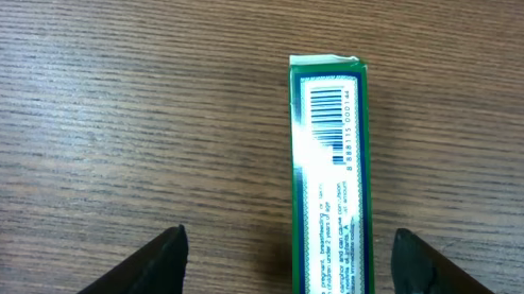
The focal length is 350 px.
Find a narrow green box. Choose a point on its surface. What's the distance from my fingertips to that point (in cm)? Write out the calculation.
Where the fingertips would meet: pixel (288, 244), depth ~ 9.5 cm
Narrow green box: pixel (333, 279), depth ~ 9.2 cm
Forward = object depth - fingertip depth = 9.2 - 9.5 = -0.3 cm
Right of the fingertips ~ 1.2 cm
Down from the fingertips ~ 0.9 cm
Straight-line distance = sqrt(forward**2 + right**2 + down**2) = sqrt((-0.3)**2 + 1.2**2 + 0.9**2) = 1.5 cm
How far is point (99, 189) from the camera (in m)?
0.132
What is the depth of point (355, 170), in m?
0.095
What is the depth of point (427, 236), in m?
0.132
